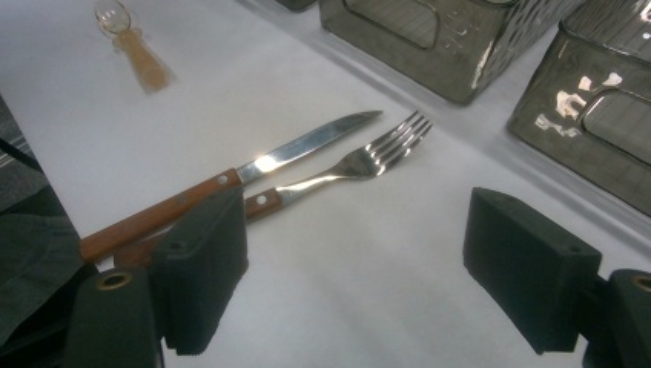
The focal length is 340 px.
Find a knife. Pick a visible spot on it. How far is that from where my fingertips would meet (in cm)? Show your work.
Where the fingertips would meet: at (351, 203), depth ≈ 11.2 cm
Knife: at (154, 218), depth ≈ 19.7 cm
Forward = object depth - fingertip depth = 19.7 - 11.2 = 8.5 cm
Right of the fingertips ≈ -11.0 cm
Down from the fingertips ≈ 1.4 cm
Straight-line distance = √(forward² + right² + down²) = √(8.5² + (-11.0)² + 1.4²) = 14.0 cm
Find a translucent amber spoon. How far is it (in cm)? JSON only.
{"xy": [114, 19], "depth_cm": 32.4}
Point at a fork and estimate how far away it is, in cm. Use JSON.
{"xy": [364, 164], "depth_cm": 21.6}
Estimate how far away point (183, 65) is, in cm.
28.2
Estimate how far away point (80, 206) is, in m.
0.216
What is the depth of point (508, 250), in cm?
8.1
